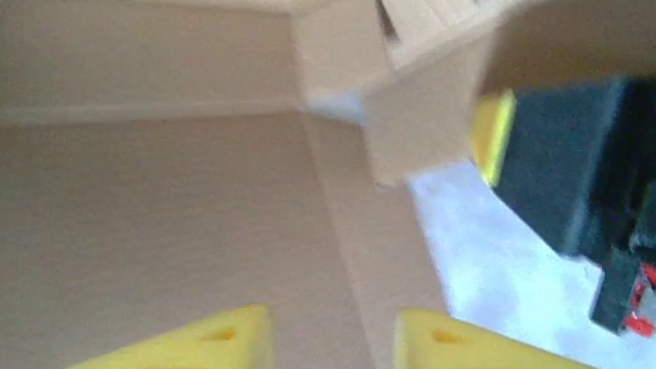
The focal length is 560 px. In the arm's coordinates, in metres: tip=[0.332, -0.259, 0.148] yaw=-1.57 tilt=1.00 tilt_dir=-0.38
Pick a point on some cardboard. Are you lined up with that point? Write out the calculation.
Cardboard: at (46, 247)
Spot straight below the gripper: (143, 363)
Gap right in the picture ≈ -0.039 m
Gap up in the picture ≈ 0.036 m
Picture right, in the arm's axes = (cos(yaw), sin(yaw)) = (cos(-1.57), sin(-1.57)) = (0.001, -1.000)
Picture up, in the arm's axes = (-sin(yaw), cos(yaw)) = (1.000, 0.001)
Move = gap right × picture right + gap up × picture up = -0.039 × (0.001, -1.000) + 0.036 × (1.000, 0.001) = (0.036, 0.039) m
Goal = tip + move = (0.332, -0.259) + (0.036, 0.039) = (0.368, -0.220) m
Distance to move = √(0.036² + 0.039²) = 0.053 m
Lined up (within 0.02 m)? 0.053 ≥ 0.02, so no
